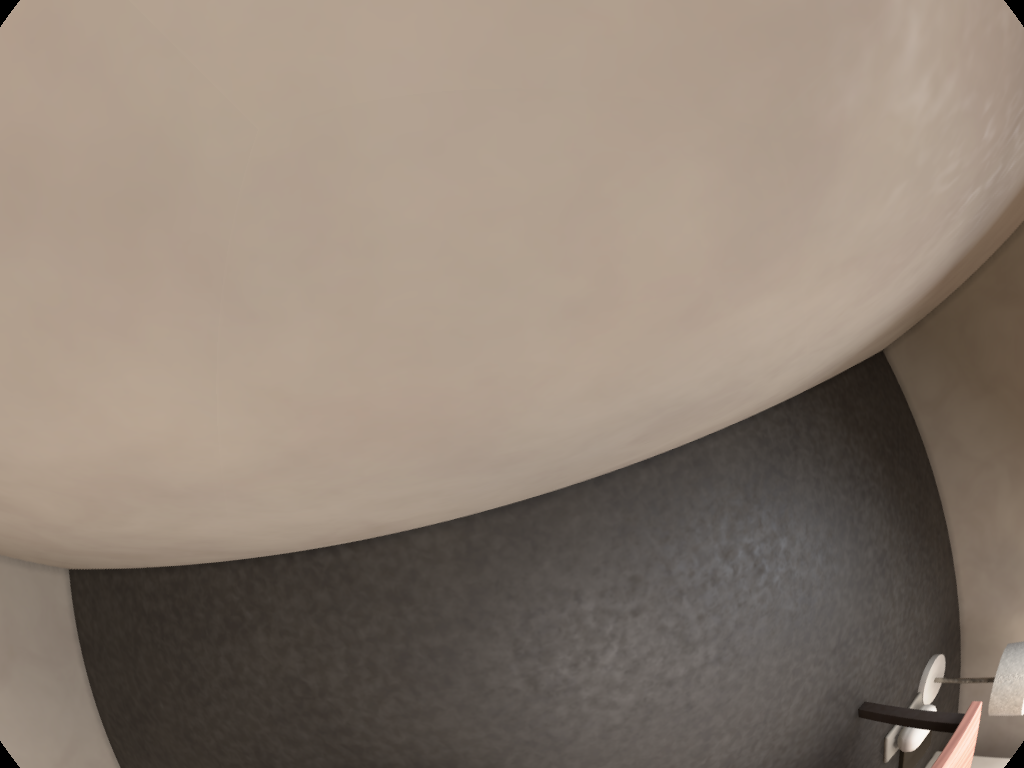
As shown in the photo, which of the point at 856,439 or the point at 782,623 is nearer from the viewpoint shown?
the point at 782,623

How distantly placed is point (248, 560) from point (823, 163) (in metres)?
1.671

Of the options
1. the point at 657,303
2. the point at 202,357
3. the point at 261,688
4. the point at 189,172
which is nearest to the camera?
the point at 189,172

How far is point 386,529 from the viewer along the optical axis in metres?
1.014

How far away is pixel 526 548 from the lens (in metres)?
1.163

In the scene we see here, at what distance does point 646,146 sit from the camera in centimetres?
13.9

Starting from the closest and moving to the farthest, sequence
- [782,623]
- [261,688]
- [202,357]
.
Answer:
[202,357] < [261,688] < [782,623]

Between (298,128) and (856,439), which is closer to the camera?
(298,128)

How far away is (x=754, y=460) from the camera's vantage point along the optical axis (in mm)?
1339

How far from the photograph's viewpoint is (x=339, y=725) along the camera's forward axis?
32.12 inches

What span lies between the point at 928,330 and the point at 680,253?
9.108 ft

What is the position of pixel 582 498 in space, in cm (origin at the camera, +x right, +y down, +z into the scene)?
(24.4, 39.7, 124.7)

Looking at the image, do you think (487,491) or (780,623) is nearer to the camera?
(487,491)

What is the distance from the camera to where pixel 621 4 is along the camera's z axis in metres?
0.076

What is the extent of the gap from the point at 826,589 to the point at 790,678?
1.413 feet

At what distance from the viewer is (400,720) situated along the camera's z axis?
85.9 centimetres

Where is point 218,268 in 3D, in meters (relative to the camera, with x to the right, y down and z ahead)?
(-0.129, -0.051, 0.124)

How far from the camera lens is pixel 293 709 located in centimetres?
81.3

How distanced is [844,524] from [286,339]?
2125 millimetres

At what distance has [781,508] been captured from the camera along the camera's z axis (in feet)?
4.103

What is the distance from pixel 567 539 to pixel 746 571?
755 millimetres

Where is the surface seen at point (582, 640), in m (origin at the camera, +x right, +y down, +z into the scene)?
(0.234, 0.850, 1.032)

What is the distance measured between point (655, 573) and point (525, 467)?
82.0 centimetres
